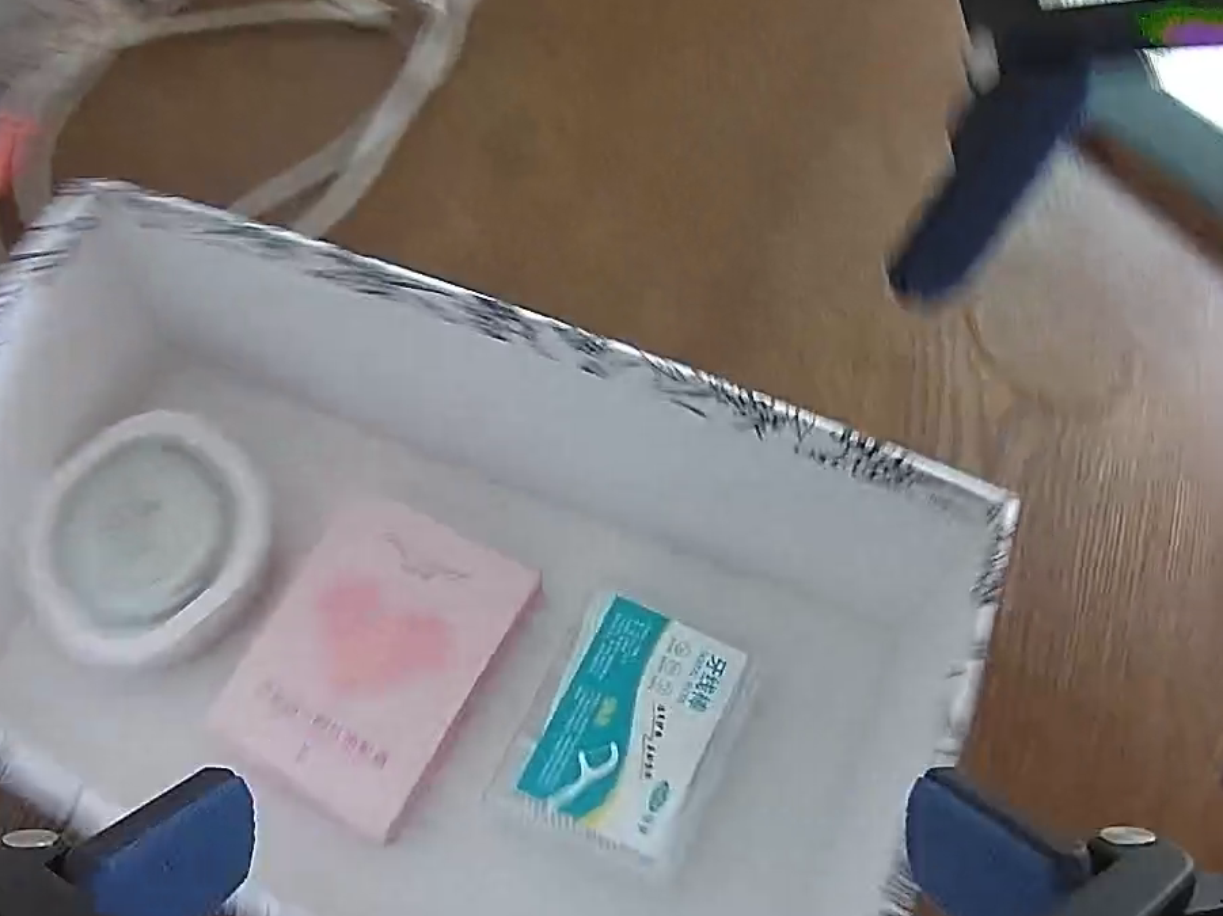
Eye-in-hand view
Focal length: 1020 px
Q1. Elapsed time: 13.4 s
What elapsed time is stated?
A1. 13.4 seconds

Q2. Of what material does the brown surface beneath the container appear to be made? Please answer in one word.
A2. Wood

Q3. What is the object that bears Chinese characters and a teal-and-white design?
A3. It is a packet of dental floss picks.

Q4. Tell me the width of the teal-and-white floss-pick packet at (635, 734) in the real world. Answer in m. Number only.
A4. 0.044

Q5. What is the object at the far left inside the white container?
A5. A round white item with a grey-green centre.

